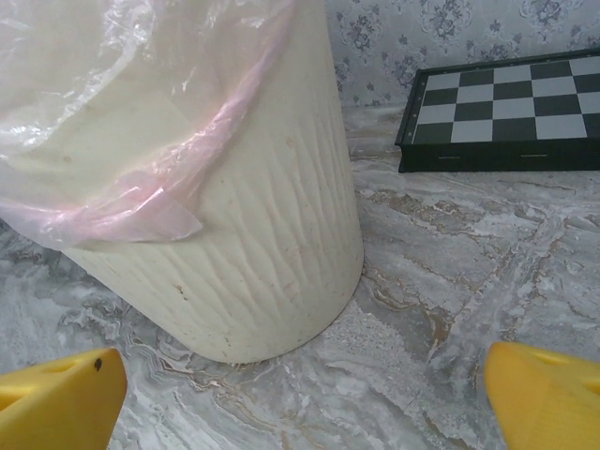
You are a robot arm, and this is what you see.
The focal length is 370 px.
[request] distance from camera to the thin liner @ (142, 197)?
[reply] 15.8 cm
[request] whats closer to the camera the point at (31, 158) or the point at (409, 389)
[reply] The point at (31, 158)
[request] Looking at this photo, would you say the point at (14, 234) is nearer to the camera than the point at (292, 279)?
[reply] No
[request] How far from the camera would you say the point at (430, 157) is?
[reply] 41.0 cm
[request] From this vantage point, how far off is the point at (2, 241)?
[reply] 60.8 cm
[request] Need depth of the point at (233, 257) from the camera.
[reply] 21.1 cm
